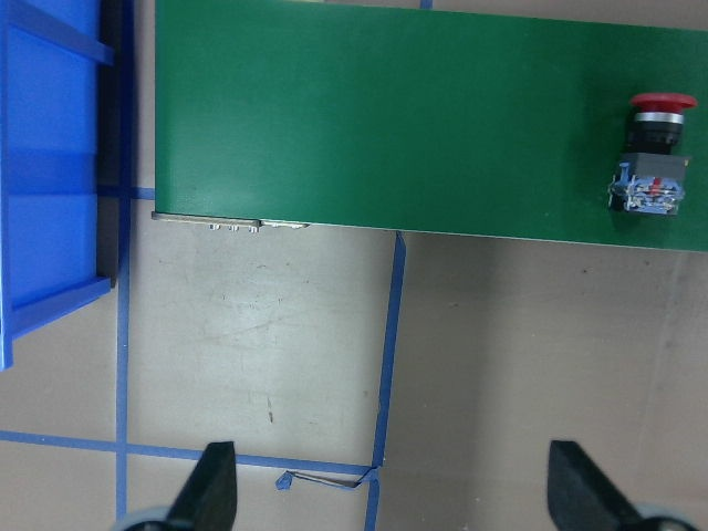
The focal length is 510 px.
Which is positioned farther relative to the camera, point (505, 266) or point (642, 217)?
point (505, 266)

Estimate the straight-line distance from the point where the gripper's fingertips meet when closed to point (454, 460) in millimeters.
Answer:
348

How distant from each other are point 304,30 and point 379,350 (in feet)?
0.876

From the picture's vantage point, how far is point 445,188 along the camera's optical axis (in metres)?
0.366

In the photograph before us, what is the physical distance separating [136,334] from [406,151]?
0.292 m

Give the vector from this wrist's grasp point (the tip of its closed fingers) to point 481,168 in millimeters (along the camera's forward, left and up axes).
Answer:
(204, -76, 128)

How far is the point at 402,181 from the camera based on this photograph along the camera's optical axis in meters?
0.366

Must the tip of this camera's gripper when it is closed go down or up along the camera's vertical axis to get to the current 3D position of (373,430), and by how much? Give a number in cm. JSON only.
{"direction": "down", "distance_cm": 9.3}

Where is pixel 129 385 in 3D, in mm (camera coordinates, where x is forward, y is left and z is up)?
(471, 209, -108)

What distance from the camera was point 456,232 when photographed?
0.371 metres

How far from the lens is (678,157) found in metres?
0.339

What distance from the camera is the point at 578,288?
1.469ft

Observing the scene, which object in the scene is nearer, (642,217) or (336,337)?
(642,217)

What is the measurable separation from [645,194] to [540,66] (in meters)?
0.112

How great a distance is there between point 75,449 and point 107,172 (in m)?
0.263

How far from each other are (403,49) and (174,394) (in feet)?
1.162

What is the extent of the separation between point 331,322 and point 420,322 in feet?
0.262

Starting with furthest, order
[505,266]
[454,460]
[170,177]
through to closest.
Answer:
[454,460], [505,266], [170,177]

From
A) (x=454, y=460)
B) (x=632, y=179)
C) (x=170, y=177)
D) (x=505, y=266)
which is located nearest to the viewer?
(x=632, y=179)

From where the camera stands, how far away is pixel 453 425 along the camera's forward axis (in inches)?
18.55

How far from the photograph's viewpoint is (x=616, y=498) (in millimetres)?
113

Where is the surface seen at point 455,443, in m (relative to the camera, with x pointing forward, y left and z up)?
(0.474, -0.091, -0.162)

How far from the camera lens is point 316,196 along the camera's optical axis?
0.368 meters

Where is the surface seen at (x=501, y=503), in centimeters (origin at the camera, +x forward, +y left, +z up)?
(48.3, -13.6, -22.3)

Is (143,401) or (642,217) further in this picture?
(143,401)

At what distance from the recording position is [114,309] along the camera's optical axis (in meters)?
0.459

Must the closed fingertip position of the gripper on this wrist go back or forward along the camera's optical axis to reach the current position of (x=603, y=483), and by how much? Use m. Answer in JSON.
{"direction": "back", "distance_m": 0.040}
